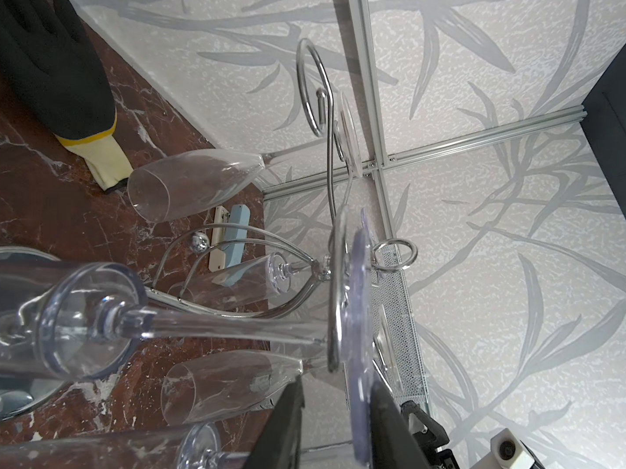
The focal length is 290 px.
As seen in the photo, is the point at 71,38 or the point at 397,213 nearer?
the point at 71,38

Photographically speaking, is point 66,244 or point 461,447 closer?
point 66,244

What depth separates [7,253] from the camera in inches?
11.52

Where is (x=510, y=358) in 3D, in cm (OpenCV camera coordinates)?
(48.0, 28.0, 67.8)

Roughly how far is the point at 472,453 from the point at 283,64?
89.5 centimetres

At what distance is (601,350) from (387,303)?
489 mm

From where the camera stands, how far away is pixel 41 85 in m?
0.33

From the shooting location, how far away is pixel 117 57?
1.581 ft

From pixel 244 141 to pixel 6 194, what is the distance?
0.51 meters

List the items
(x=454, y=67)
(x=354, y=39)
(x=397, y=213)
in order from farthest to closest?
(x=397, y=213), (x=454, y=67), (x=354, y=39)

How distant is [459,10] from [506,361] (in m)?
0.72

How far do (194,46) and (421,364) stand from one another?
78.6 centimetres

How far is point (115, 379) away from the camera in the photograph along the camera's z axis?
0.39m

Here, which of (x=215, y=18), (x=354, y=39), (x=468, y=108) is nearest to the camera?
(x=215, y=18)

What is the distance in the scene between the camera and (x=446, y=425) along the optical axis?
2.245ft

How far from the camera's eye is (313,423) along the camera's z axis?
77.5cm

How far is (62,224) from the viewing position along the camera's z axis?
360mm

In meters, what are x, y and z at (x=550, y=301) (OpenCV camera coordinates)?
(0.587, 0.156, 0.683)

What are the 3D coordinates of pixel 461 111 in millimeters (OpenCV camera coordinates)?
(394, -305, 743)

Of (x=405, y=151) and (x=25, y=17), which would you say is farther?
(x=405, y=151)

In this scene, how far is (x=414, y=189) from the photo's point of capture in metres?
0.87

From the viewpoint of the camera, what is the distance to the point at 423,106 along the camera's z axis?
0.72 m

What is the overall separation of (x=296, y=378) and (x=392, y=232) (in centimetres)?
62.9
